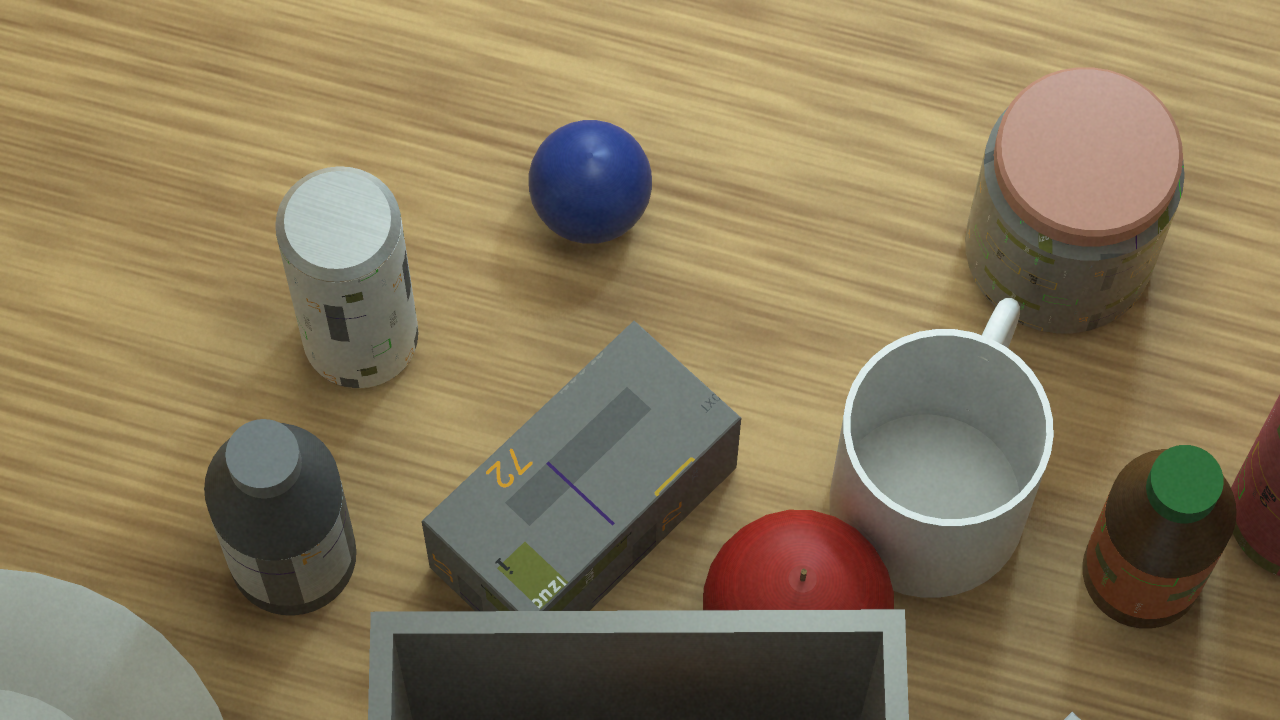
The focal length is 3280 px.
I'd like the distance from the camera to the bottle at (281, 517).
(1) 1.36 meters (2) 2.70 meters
(1)
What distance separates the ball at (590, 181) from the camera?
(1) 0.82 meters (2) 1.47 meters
(2)
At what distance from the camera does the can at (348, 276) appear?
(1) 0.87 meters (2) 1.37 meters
(2)
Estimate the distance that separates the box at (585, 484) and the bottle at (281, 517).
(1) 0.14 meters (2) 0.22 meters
(1)
